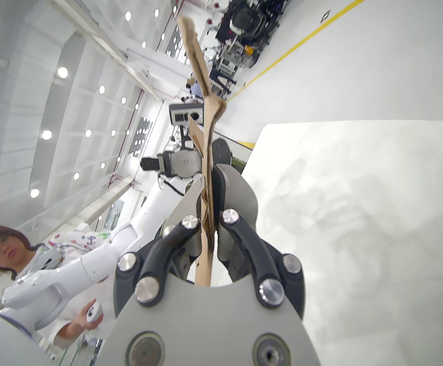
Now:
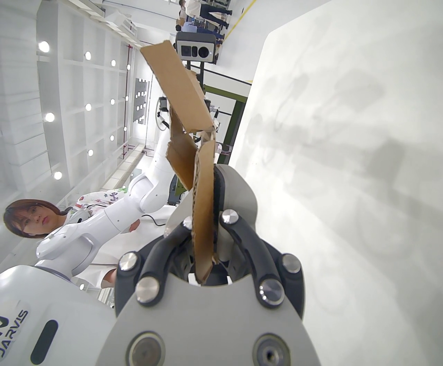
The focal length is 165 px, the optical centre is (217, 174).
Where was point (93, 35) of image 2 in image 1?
[111, 74]
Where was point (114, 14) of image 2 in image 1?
[134, 62]
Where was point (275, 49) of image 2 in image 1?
[271, 139]
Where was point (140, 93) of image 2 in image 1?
[142, 130]
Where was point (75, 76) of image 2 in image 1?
[84, 104]
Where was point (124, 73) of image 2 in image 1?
[131, 110]
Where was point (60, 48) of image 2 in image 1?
[78, 77]
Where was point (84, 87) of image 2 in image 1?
[89, 115]
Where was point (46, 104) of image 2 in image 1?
[47, 122]
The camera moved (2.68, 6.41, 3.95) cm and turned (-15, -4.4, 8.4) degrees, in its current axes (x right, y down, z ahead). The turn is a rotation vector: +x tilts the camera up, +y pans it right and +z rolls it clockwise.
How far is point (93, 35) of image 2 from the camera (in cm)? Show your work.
Same point in image 1: (111, 74)
Lens distortion: too large to triangulate
Estimated depth ≈ 425.8 cm
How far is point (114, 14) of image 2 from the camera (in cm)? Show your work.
Same point in image 1: (134, 62)
Lens distortion: too large to triangulate
Estimated depth ≈ 382.5 cm
